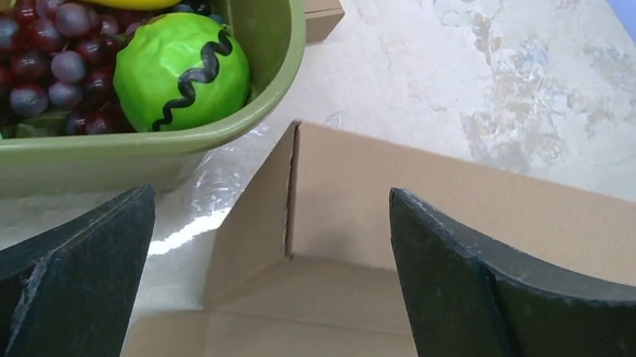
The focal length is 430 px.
From the camera's view, to sweep the green ball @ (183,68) away from the gripper, do you sweep to the right? -> no
Looking through the wrist camera, on which side of the gripper would you not find the green ball: left or right? -> right
